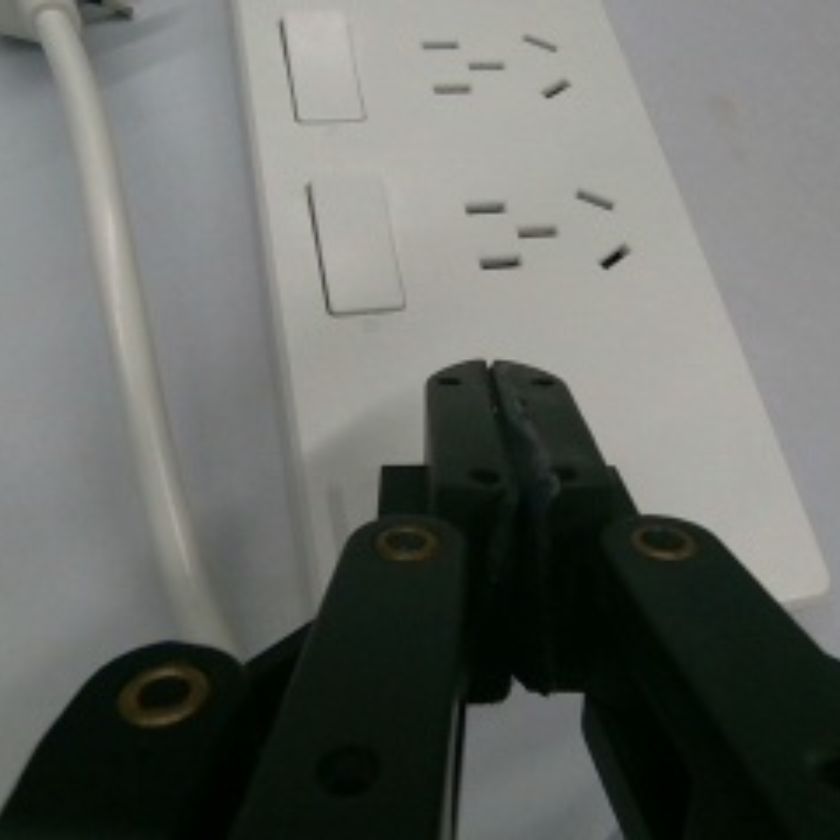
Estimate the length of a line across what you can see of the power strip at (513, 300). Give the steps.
Physical size ≈ 8.1 cm
Endpoints: (279, 331), (709, 276)
Apparent size = sqrt((709 - 279)^2 + (331 - 276)^2) = 434 px
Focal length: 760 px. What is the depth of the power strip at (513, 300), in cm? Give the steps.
Distance from the camera = focal length * physical size / apparent size = 760 * 8.1 / 434 = 14.2 cm
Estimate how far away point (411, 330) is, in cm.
13.1
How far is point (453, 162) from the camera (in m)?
0.147
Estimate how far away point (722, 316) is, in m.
0.141
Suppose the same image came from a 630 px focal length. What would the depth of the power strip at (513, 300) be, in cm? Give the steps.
Distance from the camera = focal length * physical size / apparent size = 630 * 8.1 / 434 = 11.8 cm
